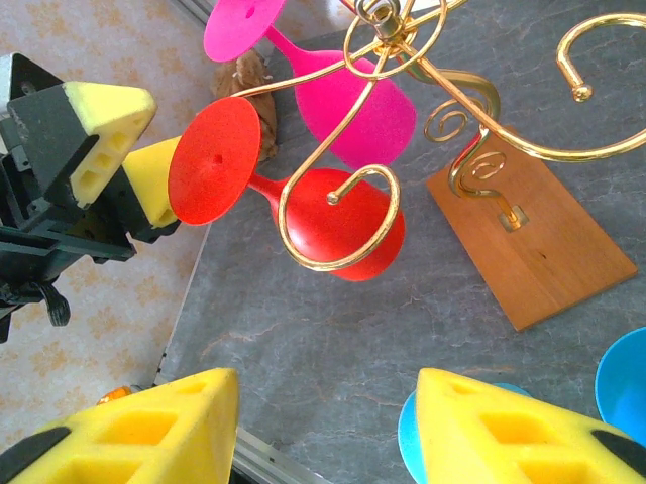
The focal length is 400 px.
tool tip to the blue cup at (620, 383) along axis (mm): 118
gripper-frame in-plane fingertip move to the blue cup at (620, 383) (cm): 19.0 right, 12.3 down
